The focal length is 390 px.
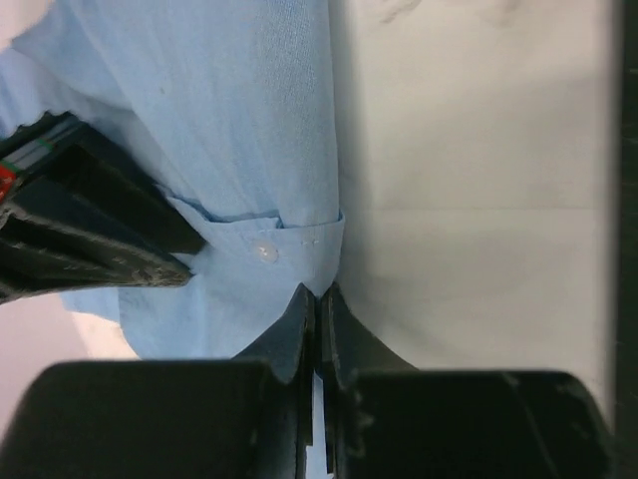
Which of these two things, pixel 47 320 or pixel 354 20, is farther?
pixel 47 320

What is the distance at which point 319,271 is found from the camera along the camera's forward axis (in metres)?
0.15

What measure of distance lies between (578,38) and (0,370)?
756mm

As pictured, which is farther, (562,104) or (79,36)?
(79,36)

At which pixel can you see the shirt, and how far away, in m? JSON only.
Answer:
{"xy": [229, 120], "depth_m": 0.160}

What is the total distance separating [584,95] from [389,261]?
80 mm

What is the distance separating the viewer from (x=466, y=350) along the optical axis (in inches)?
5.45

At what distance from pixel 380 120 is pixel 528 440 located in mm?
113

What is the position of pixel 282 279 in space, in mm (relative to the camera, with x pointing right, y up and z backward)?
(-18, -17, -171)

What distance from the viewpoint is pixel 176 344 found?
0.26m

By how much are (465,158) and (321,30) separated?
6.2cm

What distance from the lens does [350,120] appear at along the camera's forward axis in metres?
0.14

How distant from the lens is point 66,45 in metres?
0.22

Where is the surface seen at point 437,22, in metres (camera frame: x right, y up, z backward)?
(0.031, 0.060, -0.106)

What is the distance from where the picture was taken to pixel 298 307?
11.2 cm

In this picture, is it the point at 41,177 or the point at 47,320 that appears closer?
the point at 41,177

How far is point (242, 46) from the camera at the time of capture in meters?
0.14

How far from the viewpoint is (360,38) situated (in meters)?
0.12
